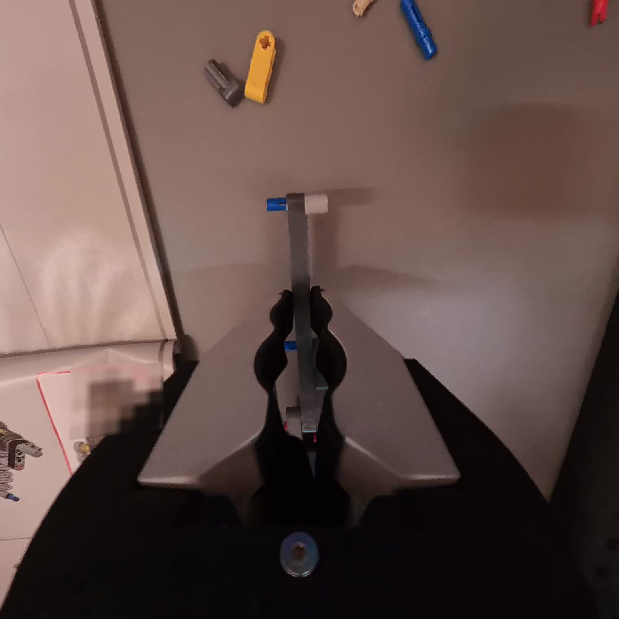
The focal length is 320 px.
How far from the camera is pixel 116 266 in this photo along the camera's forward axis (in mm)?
156

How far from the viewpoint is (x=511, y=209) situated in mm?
164

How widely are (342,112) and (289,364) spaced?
0.12 metres

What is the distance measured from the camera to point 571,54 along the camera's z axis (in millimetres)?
151

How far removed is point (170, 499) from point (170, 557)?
0.042ft

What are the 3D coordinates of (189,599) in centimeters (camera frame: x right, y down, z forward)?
(-1.7, 4.1, 4.2)

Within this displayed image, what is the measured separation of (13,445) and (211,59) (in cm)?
21.2

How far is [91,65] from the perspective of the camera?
0.463 ft

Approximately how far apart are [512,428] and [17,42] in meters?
0.31

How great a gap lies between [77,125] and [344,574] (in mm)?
188

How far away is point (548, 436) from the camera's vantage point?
19.2 centimetres

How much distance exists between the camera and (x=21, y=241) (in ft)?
0.50

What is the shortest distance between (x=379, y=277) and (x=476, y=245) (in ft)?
0.17

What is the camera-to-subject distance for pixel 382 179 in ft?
0.52

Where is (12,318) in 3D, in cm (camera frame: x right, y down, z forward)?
(-15.0, 0.5, 15.8)

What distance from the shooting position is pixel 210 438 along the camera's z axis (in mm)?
70

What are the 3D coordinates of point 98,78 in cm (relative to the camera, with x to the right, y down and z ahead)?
(-8.9, -9.7, 14.1)

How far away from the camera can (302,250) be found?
5.44 inches
